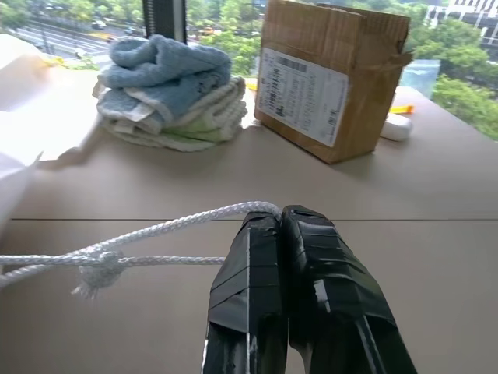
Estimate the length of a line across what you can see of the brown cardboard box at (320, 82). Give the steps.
Physical size ≈ 14.4 cm
Opposite edges: (259, 75), (394, 91)
Size in the image = sqrt((394 - 259)^2 + (91 - 75)^2) = 136 px
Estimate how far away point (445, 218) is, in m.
0.255
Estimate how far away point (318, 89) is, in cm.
29.7
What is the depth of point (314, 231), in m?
0.073
